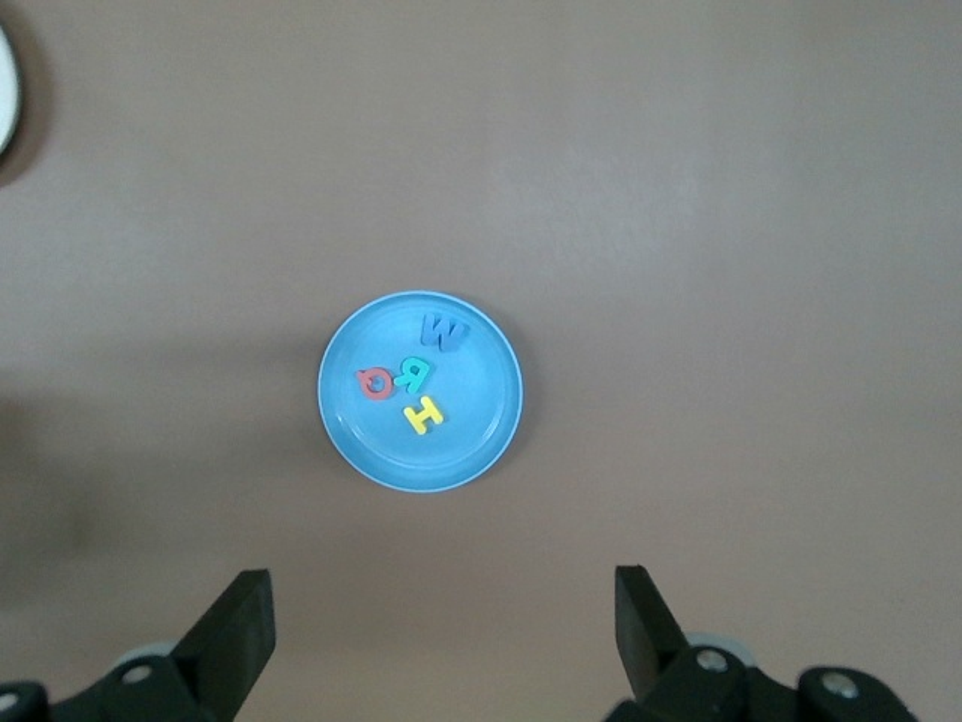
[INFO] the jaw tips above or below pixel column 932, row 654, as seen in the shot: above
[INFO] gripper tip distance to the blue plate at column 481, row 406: 41.5 centimeters
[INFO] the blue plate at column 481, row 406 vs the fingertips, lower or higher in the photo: higher
